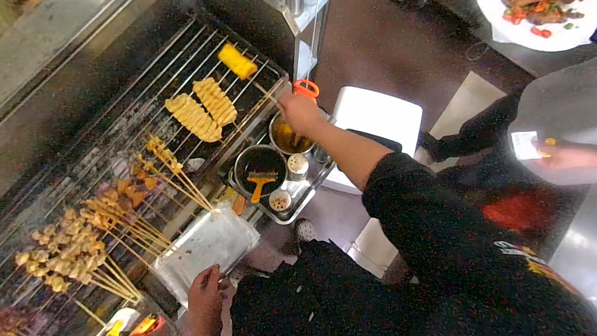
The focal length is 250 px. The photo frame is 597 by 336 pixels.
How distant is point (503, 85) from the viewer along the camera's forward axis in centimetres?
182.7

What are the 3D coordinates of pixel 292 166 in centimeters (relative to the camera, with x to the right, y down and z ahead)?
(-1.8, -0.6, 74.5)

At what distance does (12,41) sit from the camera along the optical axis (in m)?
0.478

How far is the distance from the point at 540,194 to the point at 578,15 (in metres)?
0.629

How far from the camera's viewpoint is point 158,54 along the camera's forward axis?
74.0cm

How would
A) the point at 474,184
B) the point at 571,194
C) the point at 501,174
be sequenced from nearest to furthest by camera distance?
the point at 571,194
the point at 501,174
the point at 474,184

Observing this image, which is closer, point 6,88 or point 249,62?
point 6,88

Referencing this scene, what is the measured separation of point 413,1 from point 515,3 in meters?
1.790

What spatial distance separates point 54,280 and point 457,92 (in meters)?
2.358

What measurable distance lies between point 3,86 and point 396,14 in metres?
2.487

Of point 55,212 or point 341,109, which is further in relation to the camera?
point 341,109

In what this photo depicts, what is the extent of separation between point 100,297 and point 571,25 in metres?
1.415

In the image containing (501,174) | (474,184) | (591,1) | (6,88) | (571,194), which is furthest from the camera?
(474,184)

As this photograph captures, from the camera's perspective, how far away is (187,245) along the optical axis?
0.819 meters

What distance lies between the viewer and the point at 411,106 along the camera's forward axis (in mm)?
1040

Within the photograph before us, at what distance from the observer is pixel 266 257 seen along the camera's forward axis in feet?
4.962

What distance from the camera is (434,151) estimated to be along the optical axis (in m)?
1.770

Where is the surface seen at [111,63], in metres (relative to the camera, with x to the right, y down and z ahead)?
(-0.513, -0.288, 0.697)

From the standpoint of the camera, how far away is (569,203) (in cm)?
85.6

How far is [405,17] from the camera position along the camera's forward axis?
2.136 meters

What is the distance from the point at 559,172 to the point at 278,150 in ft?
3.163

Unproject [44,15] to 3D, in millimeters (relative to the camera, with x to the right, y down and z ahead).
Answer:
(-487, -291, 486)
